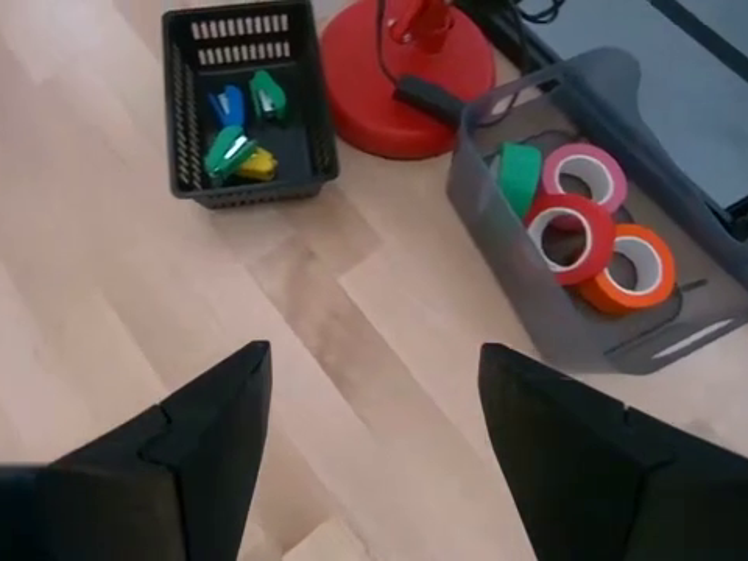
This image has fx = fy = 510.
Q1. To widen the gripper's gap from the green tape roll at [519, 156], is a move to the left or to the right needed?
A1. left

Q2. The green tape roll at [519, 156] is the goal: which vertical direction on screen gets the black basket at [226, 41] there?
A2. down

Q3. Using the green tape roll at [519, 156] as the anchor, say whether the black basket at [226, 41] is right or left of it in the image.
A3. left

